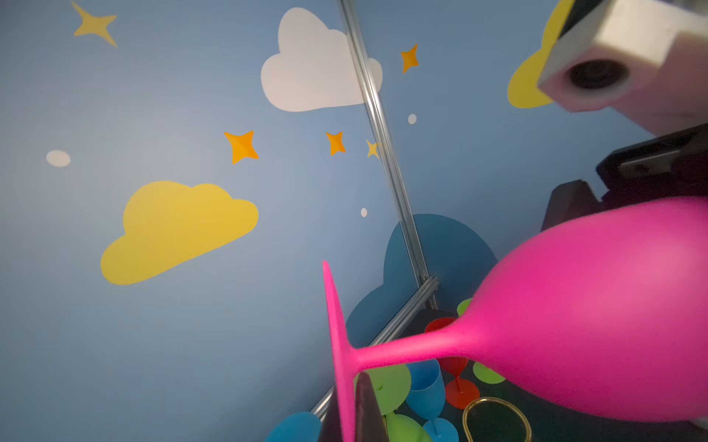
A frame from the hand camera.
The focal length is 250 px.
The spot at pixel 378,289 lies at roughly 30.0 in from the camera.
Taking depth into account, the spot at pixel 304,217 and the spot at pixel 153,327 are 13.1 in apart.
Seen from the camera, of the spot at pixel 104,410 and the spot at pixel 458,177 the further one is the spot at pixel 458,177.
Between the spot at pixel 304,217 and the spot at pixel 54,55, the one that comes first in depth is the spot at pixel 54,55.
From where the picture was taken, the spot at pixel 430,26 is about 23.0 in away.
